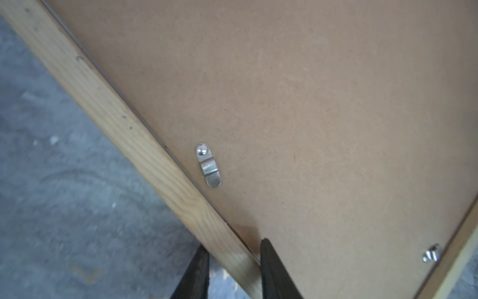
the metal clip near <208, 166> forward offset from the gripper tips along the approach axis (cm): 2.1
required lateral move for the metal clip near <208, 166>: left
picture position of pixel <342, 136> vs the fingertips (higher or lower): higher
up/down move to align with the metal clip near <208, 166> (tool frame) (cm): 4.0 up
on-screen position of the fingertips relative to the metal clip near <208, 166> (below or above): below
